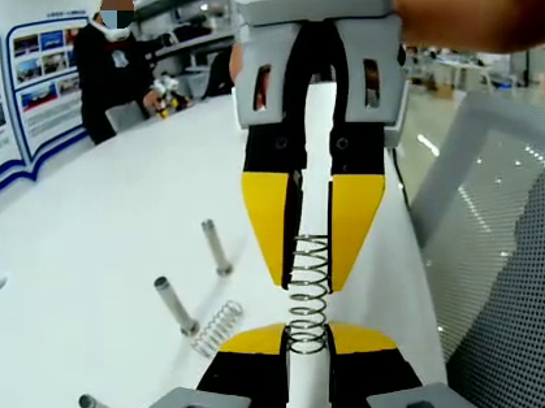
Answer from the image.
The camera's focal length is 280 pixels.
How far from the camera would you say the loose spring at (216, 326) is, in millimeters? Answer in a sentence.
The camera is 209 mm from the loose spring at (216, 326).
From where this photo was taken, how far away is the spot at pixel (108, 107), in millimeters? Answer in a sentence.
The camera is 1261 mm from the spot at pixel (108, 107).
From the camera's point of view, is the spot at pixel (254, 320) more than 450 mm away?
No
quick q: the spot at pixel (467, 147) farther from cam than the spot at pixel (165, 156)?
No
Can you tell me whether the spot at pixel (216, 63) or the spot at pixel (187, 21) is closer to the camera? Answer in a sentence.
I'd say the spot at pixel (216, 63).
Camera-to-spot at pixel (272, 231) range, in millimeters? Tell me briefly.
About 110 mm from the camera.
